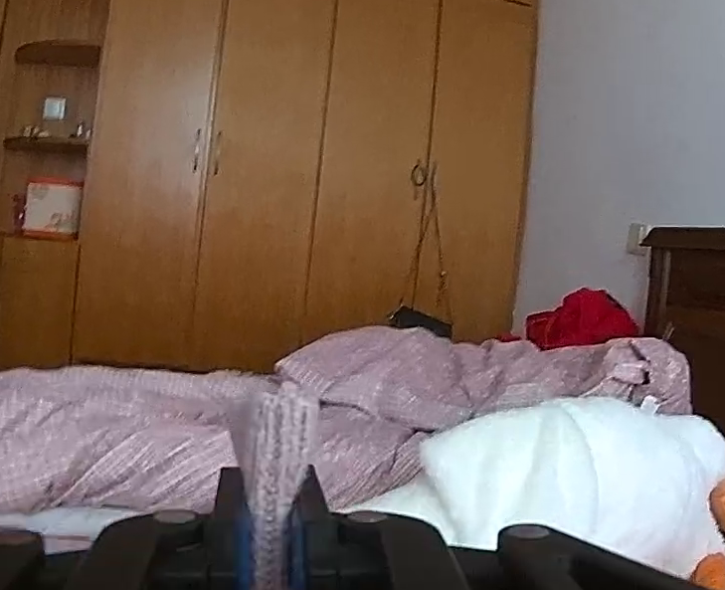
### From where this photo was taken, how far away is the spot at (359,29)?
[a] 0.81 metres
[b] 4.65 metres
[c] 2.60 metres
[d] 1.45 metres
c

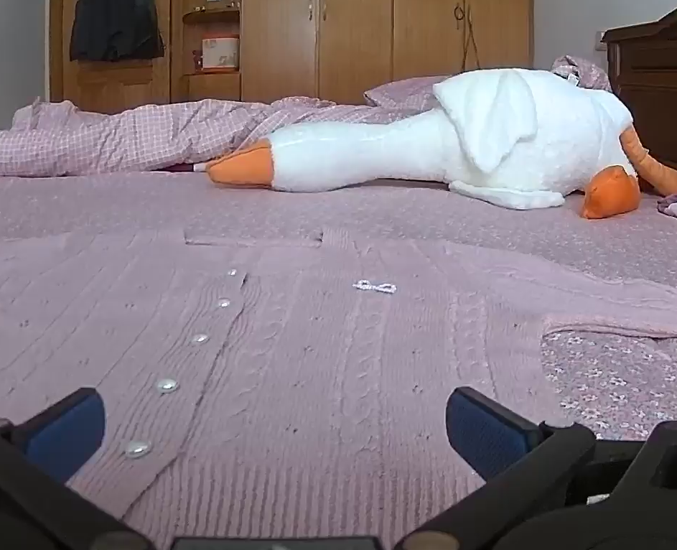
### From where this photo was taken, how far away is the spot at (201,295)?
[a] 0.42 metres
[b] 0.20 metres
a

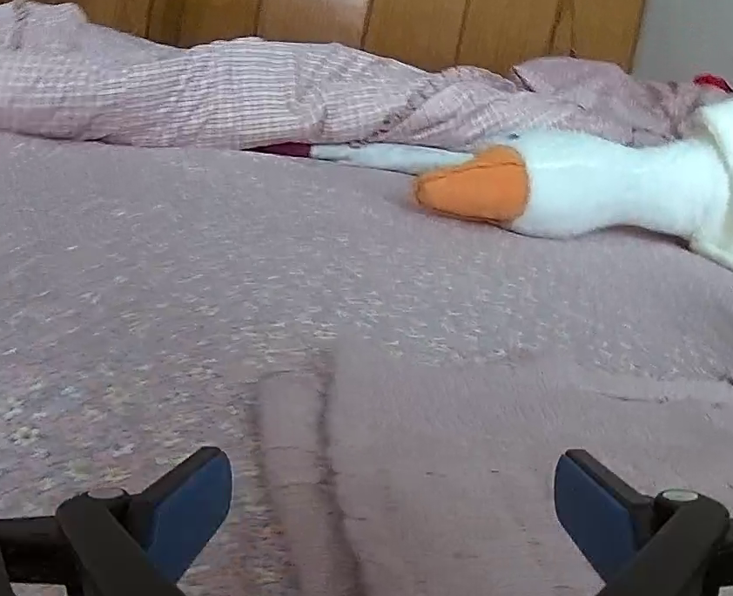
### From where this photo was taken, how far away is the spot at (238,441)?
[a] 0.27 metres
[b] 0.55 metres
a

